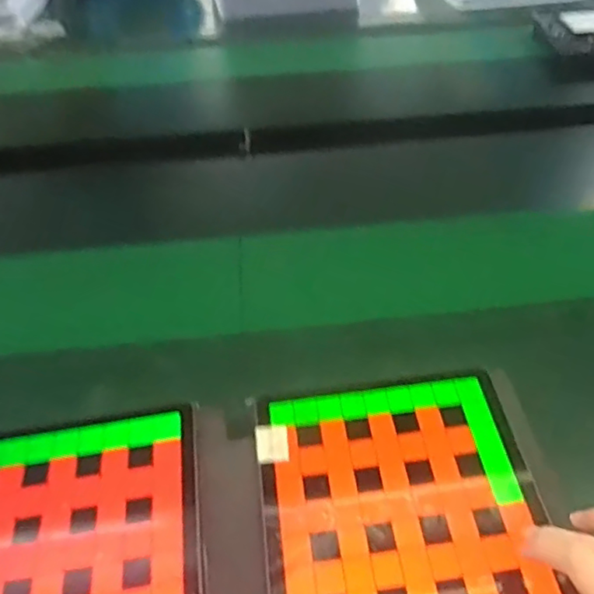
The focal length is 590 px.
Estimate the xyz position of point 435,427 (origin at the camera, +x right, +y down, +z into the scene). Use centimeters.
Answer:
(9.1, 8.6, 39.0)

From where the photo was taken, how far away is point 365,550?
340mm

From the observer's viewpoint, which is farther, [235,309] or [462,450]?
[235,309]

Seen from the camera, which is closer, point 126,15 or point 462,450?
point 462,450

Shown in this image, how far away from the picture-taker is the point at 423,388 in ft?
1.349

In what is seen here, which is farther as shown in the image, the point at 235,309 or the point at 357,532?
the point at 235,309

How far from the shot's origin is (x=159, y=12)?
4.208ft

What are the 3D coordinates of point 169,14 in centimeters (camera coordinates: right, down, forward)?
(-27.5, -61.1, 129.0)

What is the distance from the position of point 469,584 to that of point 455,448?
81 mm

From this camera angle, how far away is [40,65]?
97.4cm

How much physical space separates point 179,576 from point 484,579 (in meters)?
0.169

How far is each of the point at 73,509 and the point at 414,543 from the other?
202 mm

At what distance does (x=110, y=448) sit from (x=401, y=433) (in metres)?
0.190

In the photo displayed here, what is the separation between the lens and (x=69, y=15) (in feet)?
3.928

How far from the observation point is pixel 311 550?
13.46 inches

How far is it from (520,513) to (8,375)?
39.6cm

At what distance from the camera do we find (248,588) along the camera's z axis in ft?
1.082

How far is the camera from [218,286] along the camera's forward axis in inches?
21.98

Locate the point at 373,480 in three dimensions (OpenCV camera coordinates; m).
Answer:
(0.048, 0.114, 0.368)

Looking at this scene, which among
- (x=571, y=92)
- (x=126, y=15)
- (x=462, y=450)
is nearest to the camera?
(x=462, y=450)

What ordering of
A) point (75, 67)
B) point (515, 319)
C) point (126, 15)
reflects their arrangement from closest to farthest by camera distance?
point (515, 319) < point (75, 67) < point (126, 15)

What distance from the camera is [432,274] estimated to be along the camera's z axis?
58.1 cm

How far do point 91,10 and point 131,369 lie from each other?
3.379 ft
